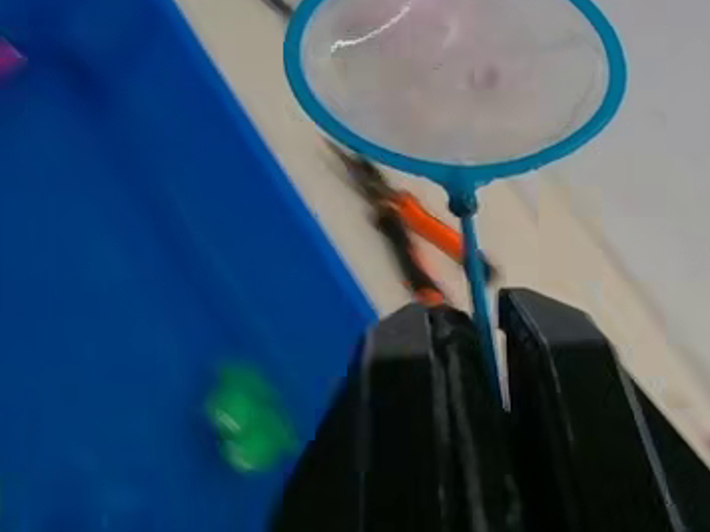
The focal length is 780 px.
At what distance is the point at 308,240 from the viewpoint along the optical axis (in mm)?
311

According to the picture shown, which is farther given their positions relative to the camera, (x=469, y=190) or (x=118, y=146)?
(x=118, y=146)

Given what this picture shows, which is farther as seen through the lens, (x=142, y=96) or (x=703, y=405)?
(x=703, y=405)

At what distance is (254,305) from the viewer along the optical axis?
0.333 meters

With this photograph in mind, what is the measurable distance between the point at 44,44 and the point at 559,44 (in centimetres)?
25.5

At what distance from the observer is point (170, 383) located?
30.3 cm

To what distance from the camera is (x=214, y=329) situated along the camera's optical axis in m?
0.328

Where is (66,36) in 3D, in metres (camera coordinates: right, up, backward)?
(-0.127, 0.101, -0.349)

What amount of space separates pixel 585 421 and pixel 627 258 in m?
0.623

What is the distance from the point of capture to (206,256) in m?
0.345

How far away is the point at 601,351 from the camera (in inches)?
2.89

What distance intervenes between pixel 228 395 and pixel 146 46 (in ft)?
0.501

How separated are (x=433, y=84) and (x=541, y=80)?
0.024 metres

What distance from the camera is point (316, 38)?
0.594 feet

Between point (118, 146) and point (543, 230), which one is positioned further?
point (543, 230)

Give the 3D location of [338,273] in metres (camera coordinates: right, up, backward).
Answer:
(-0.006, -0.003, -0.305)

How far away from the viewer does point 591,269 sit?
23.47 inches

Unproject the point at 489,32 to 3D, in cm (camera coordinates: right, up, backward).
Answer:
(3.1, 5.4, -17.6)

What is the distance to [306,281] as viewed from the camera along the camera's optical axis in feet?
1.030

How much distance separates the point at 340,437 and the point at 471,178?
3.89 inches

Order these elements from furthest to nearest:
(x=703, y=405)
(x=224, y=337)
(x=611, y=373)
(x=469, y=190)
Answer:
(x=703, y=405), (x=224, y=337), (x=469, y=190), (x=611, y=373)

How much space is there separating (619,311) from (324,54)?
1.510 ft

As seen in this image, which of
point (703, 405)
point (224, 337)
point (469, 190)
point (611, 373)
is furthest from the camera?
point (703, 405)
